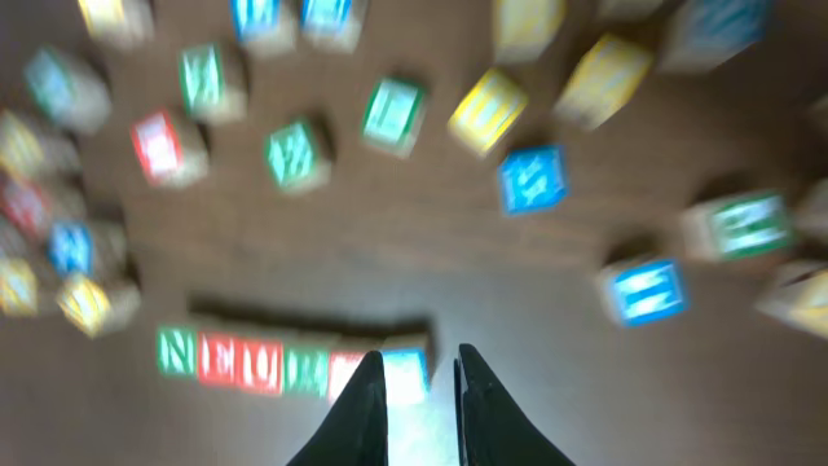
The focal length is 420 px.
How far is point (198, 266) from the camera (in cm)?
31.0
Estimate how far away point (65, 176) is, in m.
0.32
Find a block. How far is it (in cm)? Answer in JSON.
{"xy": [611, 71], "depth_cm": 23.4}
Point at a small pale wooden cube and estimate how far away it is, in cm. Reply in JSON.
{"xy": [67, 86], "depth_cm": 28.9}
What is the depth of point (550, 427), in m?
0.27
